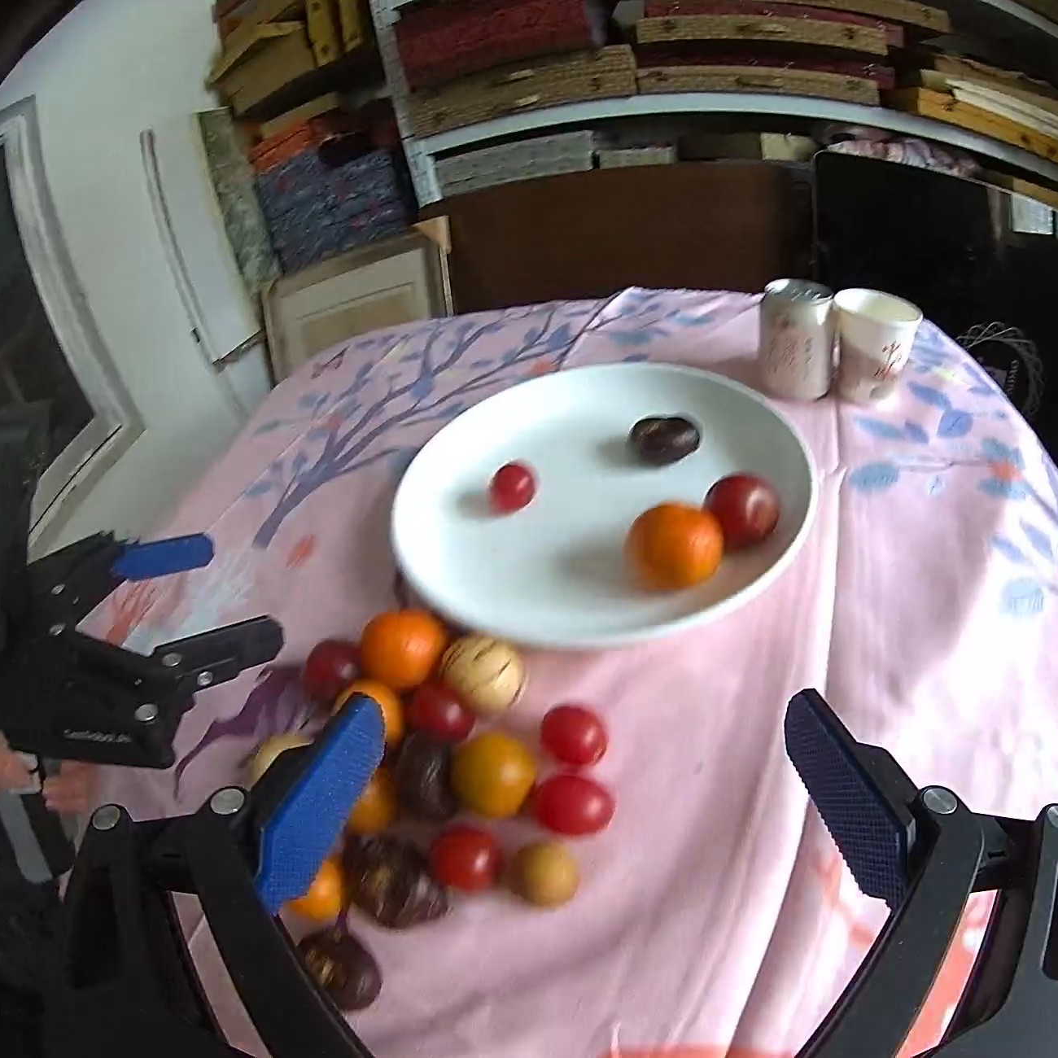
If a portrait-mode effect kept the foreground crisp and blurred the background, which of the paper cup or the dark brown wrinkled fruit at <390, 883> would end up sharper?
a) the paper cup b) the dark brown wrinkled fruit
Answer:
b) the dark brown wrinkled fruit
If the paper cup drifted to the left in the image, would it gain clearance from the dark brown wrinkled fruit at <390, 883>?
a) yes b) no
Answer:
b) no
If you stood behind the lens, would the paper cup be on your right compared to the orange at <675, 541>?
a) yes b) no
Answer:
a) yes
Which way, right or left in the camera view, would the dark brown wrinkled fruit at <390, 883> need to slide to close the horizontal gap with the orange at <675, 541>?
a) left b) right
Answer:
b) right
